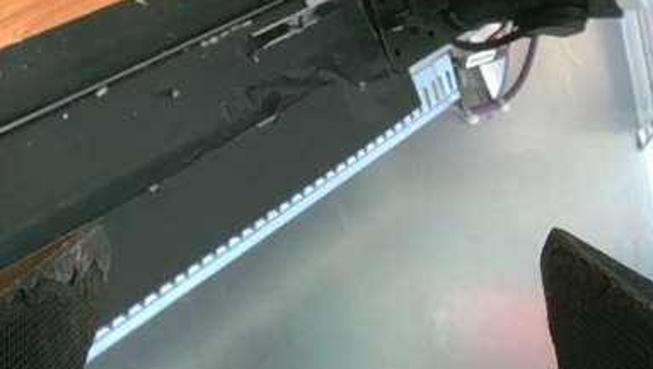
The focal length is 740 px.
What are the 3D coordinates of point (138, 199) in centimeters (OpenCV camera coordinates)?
(-10.5, 0.8, 41.4)

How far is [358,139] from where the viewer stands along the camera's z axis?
0.52 metres

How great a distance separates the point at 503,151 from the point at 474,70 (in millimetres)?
81

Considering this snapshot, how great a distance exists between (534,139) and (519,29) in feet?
0.55

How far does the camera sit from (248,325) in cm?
47.1

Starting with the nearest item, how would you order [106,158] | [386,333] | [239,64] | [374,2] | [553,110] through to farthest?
[106,158], [239,64], [374,2], [386,333], [553,110]

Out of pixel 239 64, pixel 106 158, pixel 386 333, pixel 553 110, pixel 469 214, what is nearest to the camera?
pixel 106 158

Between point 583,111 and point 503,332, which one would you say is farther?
point 583,111

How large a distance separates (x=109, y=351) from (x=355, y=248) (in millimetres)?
190

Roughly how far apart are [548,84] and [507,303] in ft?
0.67

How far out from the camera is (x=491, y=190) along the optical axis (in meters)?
0.63

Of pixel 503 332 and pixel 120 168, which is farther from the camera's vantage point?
pixel 503 332

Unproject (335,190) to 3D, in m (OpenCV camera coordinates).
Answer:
(0.006, 0.004, 0.513)

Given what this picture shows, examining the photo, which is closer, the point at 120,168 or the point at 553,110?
the point at 120,168

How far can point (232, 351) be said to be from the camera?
46.4 cm

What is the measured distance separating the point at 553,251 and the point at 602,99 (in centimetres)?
66.0

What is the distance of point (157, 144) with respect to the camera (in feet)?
1.38

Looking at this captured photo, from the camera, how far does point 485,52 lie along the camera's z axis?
61.0 centimetres

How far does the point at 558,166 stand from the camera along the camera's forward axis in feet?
2.30

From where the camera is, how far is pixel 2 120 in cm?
36.6

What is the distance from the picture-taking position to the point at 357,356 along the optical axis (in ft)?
1.76

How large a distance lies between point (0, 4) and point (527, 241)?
487mm

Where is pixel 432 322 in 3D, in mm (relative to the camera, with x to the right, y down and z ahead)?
(84, 109, 590)
